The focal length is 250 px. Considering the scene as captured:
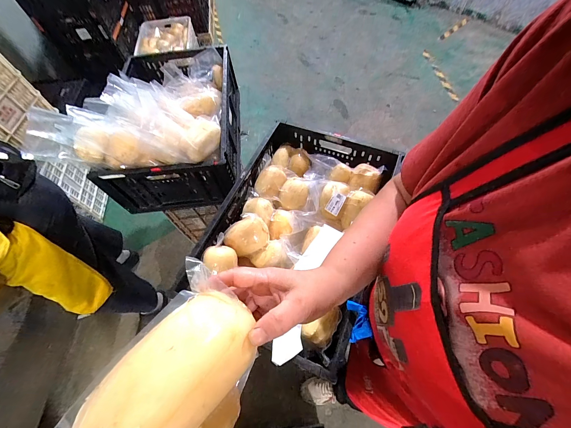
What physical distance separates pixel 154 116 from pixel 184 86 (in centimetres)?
32.7

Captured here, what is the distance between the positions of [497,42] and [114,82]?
8.743 ft

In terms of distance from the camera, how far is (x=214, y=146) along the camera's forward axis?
736 millimetres

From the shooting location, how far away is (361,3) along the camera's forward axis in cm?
217.1

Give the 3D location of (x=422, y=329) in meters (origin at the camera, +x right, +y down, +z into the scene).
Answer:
(0.125, 0.105, 0.231)

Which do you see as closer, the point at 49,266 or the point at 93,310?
the point at 49,266

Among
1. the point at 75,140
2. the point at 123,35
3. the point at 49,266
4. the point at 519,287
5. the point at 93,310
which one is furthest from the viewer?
the point at 123,35

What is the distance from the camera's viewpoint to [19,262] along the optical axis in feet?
2.237

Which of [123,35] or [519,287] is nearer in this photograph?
[519,287]

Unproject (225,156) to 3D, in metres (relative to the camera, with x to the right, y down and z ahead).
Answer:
(-0.175, -0.166, 0.739)

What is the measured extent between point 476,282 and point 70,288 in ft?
3.366

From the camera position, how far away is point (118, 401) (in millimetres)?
170

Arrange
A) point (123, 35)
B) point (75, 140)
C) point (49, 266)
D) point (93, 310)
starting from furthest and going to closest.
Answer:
point (123, 35) > point (93, 310) > point (49, 266) > point (75, 140)

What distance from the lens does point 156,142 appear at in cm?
64.9

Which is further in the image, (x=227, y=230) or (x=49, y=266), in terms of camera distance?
(x=49, y=266)

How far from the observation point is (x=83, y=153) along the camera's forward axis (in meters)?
0.669

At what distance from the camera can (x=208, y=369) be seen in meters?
0.192

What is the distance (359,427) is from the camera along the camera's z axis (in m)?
1.050

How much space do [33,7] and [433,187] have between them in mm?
2278

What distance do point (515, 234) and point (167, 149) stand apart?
2.310 ft

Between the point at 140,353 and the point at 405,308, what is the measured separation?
0.785 feet

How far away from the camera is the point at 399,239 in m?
0.283

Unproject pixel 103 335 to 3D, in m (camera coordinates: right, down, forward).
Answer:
(-0.902, 0.601, 1.259)
